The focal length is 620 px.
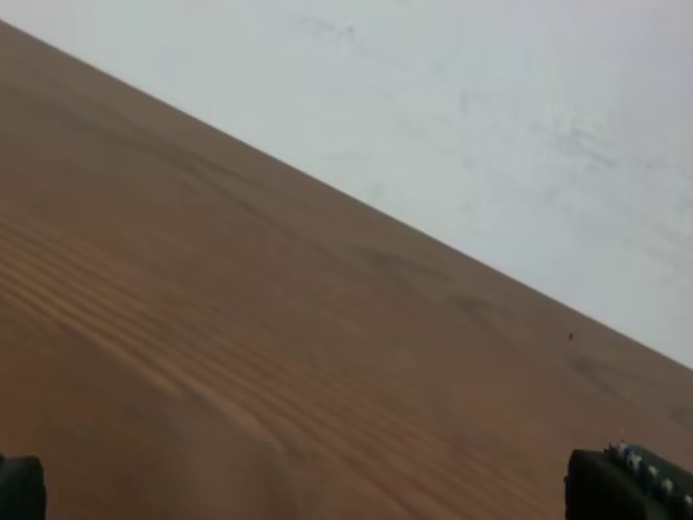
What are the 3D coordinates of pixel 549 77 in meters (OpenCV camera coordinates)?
(0.177, -0.160, 0.555)

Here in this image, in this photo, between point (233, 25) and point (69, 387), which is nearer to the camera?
point (69, 387)

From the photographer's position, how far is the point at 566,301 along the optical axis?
631mm

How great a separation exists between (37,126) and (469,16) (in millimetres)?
377

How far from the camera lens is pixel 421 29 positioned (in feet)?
1.83

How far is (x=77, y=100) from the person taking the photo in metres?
0.56

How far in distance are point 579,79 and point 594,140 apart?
0.06 m

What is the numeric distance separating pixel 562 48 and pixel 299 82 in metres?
0.24

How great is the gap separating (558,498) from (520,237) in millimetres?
288

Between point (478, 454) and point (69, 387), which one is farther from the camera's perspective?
point (478, 454)

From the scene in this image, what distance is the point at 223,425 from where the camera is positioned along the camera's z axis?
318mm

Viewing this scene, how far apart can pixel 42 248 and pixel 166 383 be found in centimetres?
12.5

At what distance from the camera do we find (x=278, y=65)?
59.7cm

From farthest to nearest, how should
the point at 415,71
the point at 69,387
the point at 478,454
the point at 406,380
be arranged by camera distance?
the point at 415,71
the point at 406,380
the point at 478,454
the point at 69,387

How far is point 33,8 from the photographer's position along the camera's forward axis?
62.3 cm

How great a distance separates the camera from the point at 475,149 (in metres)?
0.59

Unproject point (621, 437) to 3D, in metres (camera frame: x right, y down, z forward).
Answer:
(0.206, 0.133, 0.475)

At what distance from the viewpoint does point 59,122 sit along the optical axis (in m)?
0.51

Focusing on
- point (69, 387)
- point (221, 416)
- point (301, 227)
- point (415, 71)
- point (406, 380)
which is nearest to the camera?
point (69, 387)

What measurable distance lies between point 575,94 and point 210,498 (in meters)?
0.46

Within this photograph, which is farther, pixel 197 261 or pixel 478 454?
pixel 197 261

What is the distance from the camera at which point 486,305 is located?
22.00 inches

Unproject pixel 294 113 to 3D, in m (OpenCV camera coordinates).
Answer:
(-0.052, -0.145, 0.612)
